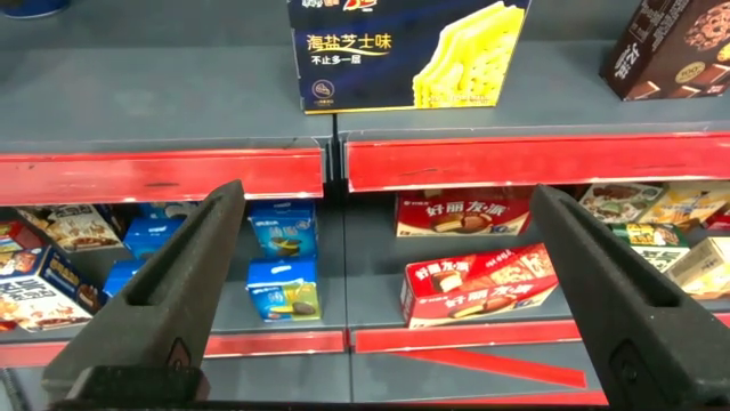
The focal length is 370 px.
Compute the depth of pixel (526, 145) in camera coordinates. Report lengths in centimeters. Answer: I'd say 30.8 centimeters.
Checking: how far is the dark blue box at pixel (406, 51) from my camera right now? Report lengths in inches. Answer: It's about 11.1 inches away.
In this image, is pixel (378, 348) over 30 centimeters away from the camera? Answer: yep
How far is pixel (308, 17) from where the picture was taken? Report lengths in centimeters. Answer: 25.8 centimeters.
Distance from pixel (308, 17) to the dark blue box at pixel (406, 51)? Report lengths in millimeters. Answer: About 75 millimeters, straight-line.
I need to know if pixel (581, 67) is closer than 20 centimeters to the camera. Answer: nope
